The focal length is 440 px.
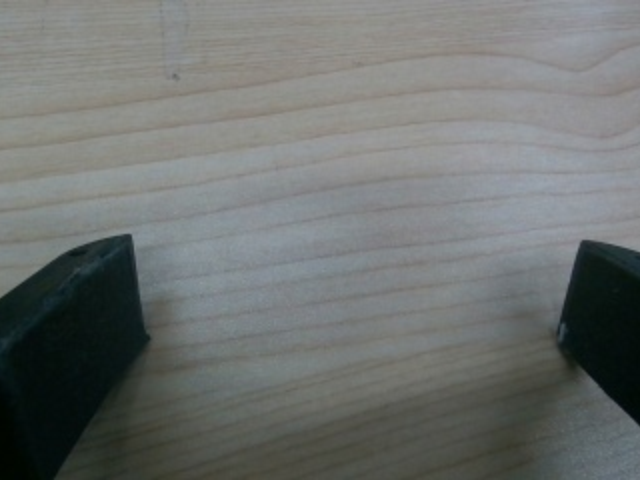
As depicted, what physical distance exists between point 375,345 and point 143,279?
0.06 m

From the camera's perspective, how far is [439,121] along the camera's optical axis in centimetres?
12.6

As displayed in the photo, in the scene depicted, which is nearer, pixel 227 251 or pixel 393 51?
pixel 227 251

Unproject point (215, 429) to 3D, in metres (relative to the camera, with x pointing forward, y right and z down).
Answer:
(0.090, -0.022, 0.040)

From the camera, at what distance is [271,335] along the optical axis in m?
0.10

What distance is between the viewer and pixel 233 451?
0.09 m

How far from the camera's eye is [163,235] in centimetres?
10.8

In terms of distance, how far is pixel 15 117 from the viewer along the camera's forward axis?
121mm

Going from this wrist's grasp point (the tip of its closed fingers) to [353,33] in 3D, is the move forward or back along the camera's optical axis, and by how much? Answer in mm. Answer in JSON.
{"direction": "forward", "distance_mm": 25}

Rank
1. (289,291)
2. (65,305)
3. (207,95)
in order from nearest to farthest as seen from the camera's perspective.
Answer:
(65,305) < (289,291) < (207,95)

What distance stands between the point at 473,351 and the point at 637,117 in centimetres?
8.9

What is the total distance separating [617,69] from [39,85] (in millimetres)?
176

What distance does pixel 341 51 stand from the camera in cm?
13.6

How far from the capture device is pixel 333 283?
104 mm

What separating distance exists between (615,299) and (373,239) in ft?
0.17

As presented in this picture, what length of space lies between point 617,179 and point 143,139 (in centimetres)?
13.1

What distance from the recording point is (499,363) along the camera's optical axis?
3.85 inches

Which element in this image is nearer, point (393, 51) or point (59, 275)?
point (59, 275)

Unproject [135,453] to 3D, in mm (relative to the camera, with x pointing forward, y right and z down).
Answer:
(88, -38, 44)

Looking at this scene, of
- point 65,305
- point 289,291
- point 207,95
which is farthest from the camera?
point 207,95

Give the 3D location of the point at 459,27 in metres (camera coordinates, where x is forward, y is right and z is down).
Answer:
(0.141, 0.045, -0.069)

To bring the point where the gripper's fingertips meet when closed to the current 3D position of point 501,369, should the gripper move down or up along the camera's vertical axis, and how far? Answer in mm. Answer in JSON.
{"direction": "down", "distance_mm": 21}

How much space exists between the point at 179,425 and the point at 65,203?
6.4 centimetres

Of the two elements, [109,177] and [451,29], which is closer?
[109,177]

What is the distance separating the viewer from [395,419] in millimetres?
92

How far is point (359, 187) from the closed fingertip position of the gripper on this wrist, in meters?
0.02

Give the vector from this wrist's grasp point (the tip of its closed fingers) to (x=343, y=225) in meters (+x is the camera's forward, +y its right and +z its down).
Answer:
(-0.003, -0.001, -0.011)
